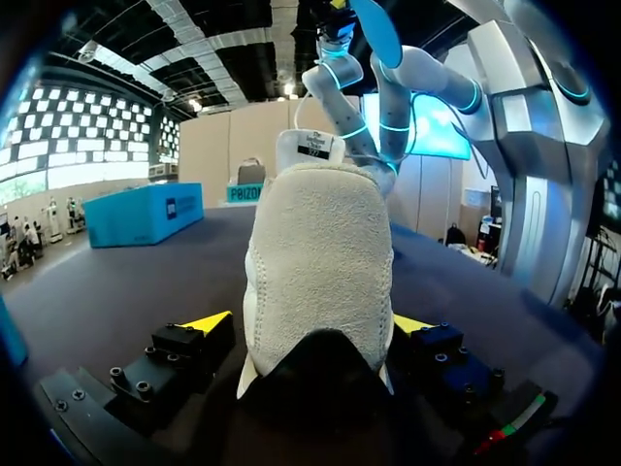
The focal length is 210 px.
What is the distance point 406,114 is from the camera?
0.452 m

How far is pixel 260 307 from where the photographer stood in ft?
0.258

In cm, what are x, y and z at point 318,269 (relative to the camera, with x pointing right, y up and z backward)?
(0.3, -1.1, -7.1)

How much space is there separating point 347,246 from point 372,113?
2136 mm

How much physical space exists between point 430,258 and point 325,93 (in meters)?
0.500

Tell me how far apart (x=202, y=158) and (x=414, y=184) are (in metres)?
2.709

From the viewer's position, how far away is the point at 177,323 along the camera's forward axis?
0.153 meters

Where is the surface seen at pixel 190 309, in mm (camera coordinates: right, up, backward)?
(-123, -74, -179)

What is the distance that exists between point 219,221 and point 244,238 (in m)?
0.247

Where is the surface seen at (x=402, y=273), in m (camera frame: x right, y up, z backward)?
(0.128, -0.048, -0.258)

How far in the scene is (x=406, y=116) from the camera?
1.506 ft

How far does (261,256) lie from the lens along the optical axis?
0.082m

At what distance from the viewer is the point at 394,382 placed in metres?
0.094

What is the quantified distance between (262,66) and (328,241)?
231.93 inches

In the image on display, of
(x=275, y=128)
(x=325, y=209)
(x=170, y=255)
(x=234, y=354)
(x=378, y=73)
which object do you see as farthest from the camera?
(x=275, y=128)

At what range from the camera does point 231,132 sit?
220.2 centimetres

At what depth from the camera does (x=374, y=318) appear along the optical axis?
0.068 metres

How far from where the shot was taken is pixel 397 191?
2.212 meters

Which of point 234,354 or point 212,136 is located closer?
point 234,354

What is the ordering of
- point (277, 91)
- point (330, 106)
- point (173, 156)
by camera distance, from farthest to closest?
point (173, 156) → point (277, 91) → point (330, 106)

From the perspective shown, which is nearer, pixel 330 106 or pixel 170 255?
pixel 170 255

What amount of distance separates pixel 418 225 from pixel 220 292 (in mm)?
2615

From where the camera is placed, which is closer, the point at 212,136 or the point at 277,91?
the point at 212,136
